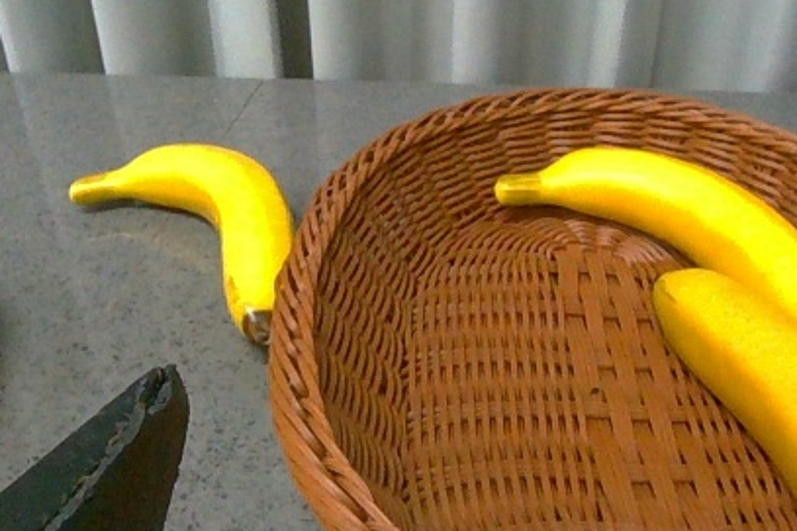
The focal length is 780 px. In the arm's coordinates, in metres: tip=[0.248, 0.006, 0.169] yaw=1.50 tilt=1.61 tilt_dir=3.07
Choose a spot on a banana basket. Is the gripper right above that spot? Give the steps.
Banana basket: at (545, 496)
Where the gripper would land: below the image
Offset right in the image: about 0.033 m
Offset up in the image: about 0.112 m
Image right, in the arm's axes = (cos(yaw), sin(yaw)) = (cos(1.50), sin(1.50)) = (0.071, 0.997)
Image up, in the arm's axes = (-sin(yaw), cos(yaw)) = (-0.997, 0.071)
Move = offset right * image right + offset up * image up = 0.033 * (0.071, 0.997) + 0.112 * (-0.997, 0.071) = (-0.109, 0.041) m
Goal = tip + move = (0.248, 0.006) + (-0.109, 0.041) = (0.139, 0.047) m
Distance to move = sqrt((-0.109)^2 + 0.041^2) = 0.116 m
Lined up (within 0.02 m)? 0.116 >= 0.02, so no
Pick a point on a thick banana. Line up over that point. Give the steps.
Thick banana: at (668, 196)
Where the gripper would land: below the image
Offset right in the image: about 0.111 m
Offset up in the image: about 0.258 m
Image right, in the arm's axes = (cos(yaw), sin(yaw)) = (cos(1.50), sin(1.50)) = (0.071, 0.997)
Image up, in the arm's axes = (-sin(yaw), cos(yaw)) = (-0.997, 0.071)
Move = offset right * image right + offset up * image up = 0.111 * (0.071, 0.997) + 0.258 * (-0.997, 0.071) = (-0.249, 0.129) m
Goal = tip + move = (0.248, 0.006) + (-0.249, 0.129) = (-0.001, 0.135) m
Distance to move = sqrt((-0.249)^2 + 0.129^2) = 0.280 m
Lined up already (within 0.02 m)? 0.280 >= 0.02, so no
